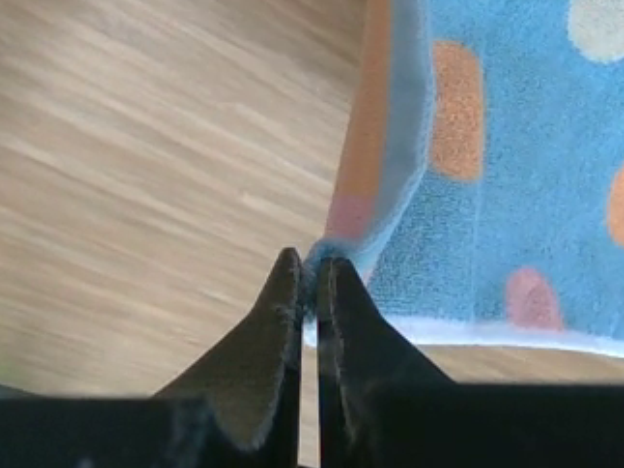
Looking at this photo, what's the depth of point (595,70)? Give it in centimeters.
The camera is 26.6 cm from point (595,70).
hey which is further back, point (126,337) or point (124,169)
Point (126,337) is deeper.
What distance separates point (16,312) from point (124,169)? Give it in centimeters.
Roughly 7.3 cm in a straight line.
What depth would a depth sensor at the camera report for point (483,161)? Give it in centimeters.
Its depth is about 26.8 cm.
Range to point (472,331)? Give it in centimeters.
Looks like 28.4 cm.
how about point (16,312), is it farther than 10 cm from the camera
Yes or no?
Yes
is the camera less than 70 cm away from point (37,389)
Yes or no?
Yes
